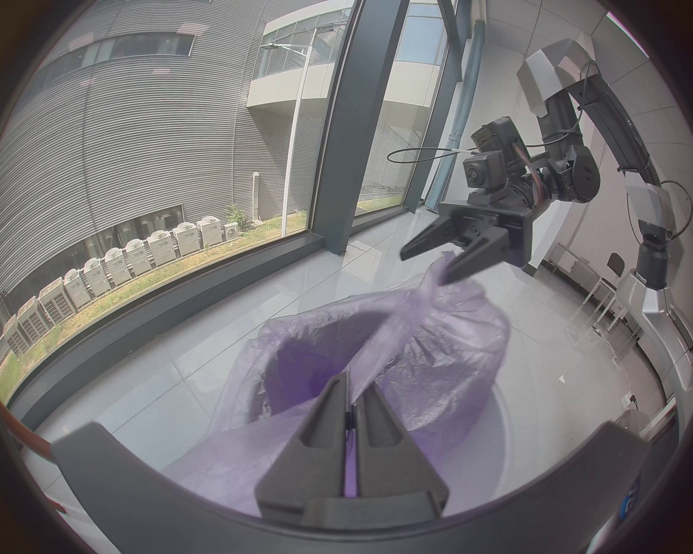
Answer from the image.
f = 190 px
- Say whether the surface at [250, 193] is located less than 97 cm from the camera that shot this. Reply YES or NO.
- YES
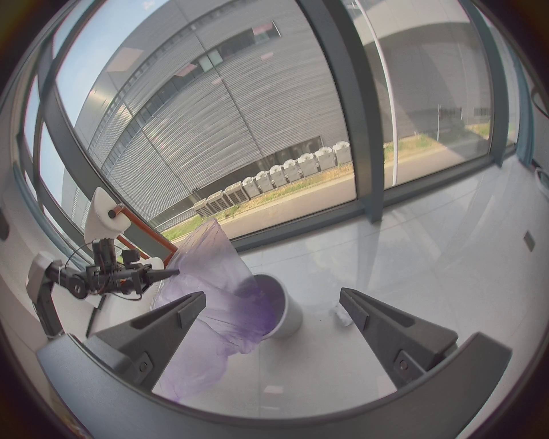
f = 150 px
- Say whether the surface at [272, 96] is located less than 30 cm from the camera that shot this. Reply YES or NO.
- NO
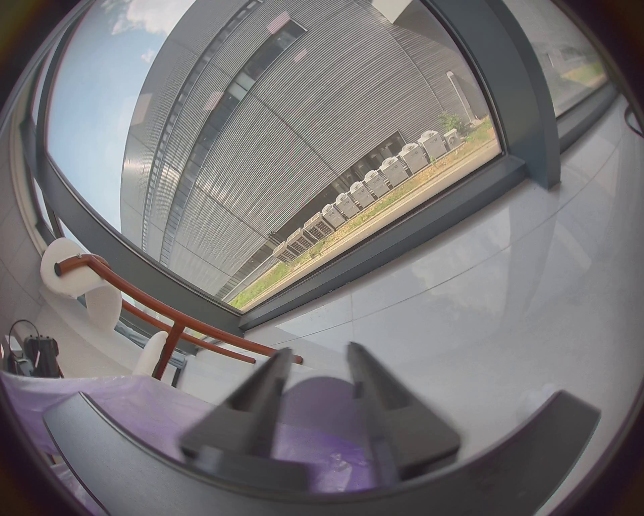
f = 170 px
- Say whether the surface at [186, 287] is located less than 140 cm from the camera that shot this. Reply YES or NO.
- YES
